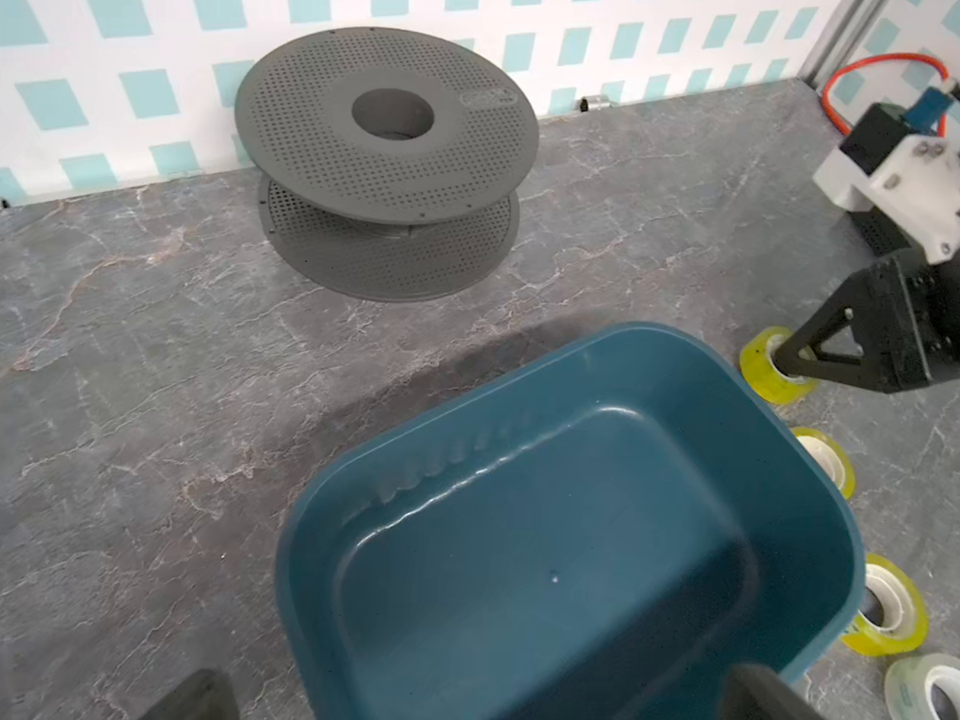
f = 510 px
- Suppose a fan blew on the yellow roll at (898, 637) from the side that faces the centre of the picture. Which way would it get pushed, left or right?
- Right.
- Would moving the gripper left in the camera's view bring it closer to the grey spool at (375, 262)?
- Yes.
- If pixels are streamed from the bottom row upward, does the grey spool arrive after the yellow roll?
- Yes.
- If the aim is to nudge the yellow roll so it ends up further from the grey spool, should the gripper contact the yellow roll on its left or right side from the camera's perspective?
- Left.
